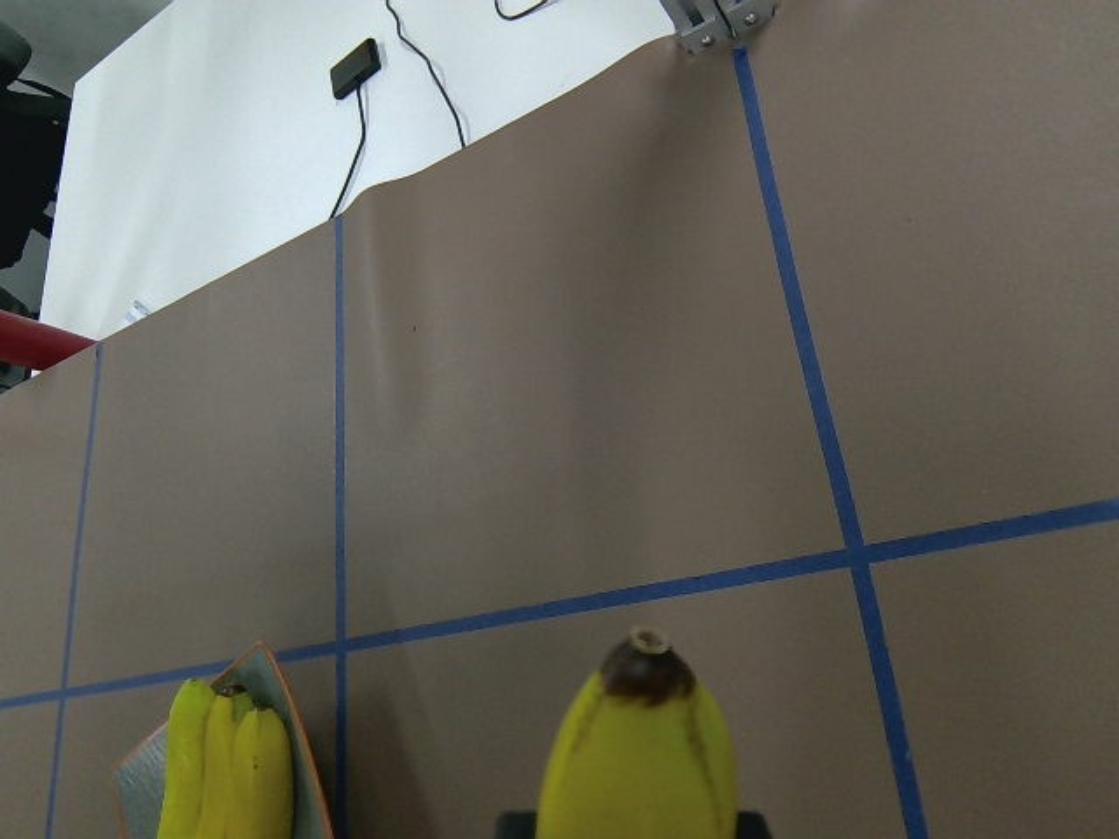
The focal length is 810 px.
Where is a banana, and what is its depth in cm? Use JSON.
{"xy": [642, 752], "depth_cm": 12.9}
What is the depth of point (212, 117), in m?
1.162
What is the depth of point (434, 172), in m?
0.712
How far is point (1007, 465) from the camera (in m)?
0.419
